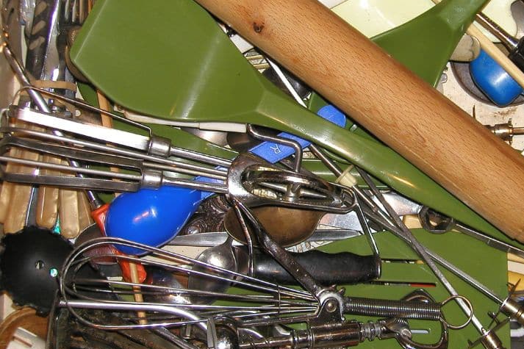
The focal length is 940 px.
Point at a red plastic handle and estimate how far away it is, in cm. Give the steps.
Position in the image: (121, 262)
Endpoints: (96, 209), (139, 282)
Size in pixels = sqrt((139 - 96)^2 + (282 - 209)^2) = 85 px
True size: about 5.9 cm
Depth = focal length * true size / size in pixels = 940 * 5.9 / 85 = 65.2 cm
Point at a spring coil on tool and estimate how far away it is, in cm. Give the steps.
Position in the image: (403, 307)
Endpoints: (344, 304), (472, 311)
Size in pixels = sqrt((472 - 344)^2 + (311 - 304)^2) = 128 px
True size: about 8.8 cm
Depth = focal length * true size / size in pixels = 940 * 8.8 / 128 = 64.6 cm
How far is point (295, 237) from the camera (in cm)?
67.4
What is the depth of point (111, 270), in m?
0.69
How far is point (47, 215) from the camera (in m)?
0.66
